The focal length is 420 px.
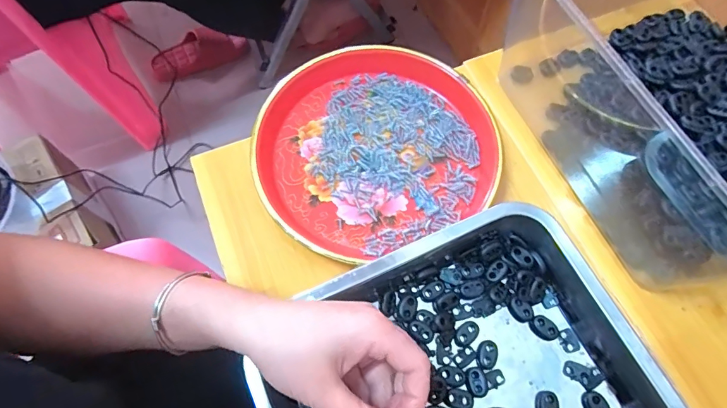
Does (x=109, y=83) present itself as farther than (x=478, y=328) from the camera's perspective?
Yes

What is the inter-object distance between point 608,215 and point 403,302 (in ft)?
0.69

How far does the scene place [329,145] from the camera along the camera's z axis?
41.0 centimetres

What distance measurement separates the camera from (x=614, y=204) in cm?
38.9

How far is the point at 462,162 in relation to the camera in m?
0.40

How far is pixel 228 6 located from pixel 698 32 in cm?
91.6

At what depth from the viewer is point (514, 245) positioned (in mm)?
361

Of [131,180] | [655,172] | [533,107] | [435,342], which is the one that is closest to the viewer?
[435,342]

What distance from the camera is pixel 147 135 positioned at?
105.1 cm

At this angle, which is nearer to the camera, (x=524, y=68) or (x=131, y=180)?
(x=524, y=68)

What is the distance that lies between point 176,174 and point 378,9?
686mm

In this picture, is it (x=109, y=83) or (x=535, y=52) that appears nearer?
(x=535, y=52)

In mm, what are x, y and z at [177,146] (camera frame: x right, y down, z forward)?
(-435, -134, 993)

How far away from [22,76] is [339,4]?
889 millimetres

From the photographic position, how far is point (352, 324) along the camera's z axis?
0.803 feet

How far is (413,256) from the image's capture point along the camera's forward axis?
1.093ft

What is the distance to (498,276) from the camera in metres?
0.35

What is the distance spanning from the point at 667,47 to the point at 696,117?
11.2cm

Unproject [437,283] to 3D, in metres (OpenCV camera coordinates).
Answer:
(0.062, 0.067, 0.358)

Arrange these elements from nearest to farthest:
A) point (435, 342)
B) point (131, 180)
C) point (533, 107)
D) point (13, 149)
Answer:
point (435, 342)
point (533, 107)
point (13, 149)
point (131, 180)

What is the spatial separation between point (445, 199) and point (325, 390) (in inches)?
8.22

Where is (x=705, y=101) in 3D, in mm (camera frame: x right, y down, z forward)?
(334, -100, 414)

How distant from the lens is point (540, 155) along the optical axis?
421 millimetres
